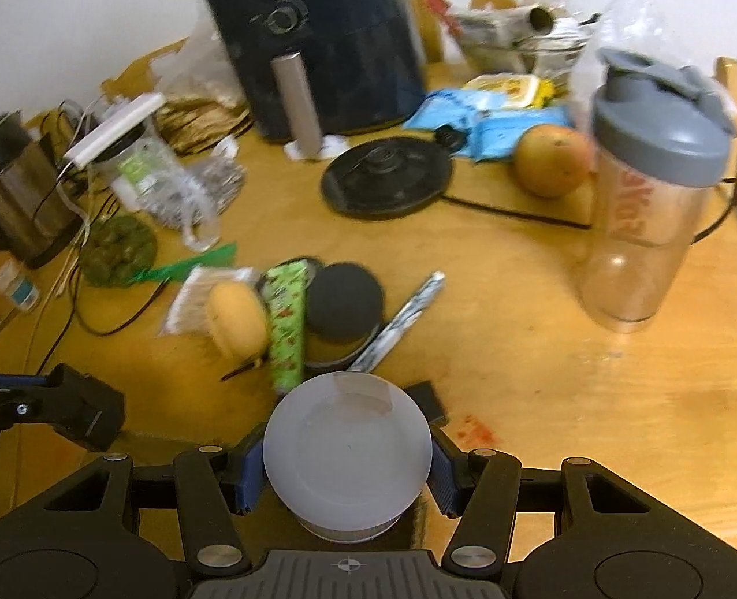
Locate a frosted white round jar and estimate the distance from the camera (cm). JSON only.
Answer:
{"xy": [348, 460], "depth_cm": 11.4}

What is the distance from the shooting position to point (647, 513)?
0.200 ft

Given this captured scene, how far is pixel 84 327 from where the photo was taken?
0.449m

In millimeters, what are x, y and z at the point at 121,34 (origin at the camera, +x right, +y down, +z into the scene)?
(-585, -663, 788)

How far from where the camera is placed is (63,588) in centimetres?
3.8

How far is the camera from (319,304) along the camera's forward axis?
30.9 centimetres

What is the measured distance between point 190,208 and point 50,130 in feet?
2.744

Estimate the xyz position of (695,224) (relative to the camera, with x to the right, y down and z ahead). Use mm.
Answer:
(203, -50, 211)

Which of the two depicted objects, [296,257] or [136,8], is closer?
[296,257]

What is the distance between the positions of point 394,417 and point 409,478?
0.018m

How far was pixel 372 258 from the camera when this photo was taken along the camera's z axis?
1.338 ft

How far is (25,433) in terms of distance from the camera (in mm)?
368

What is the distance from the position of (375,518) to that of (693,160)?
0.222m

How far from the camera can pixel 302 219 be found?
0.470 metres

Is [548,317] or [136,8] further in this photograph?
[136,8]

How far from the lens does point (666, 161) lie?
0.178m

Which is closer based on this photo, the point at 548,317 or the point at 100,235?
the point at 548,317

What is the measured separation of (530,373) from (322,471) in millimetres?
229
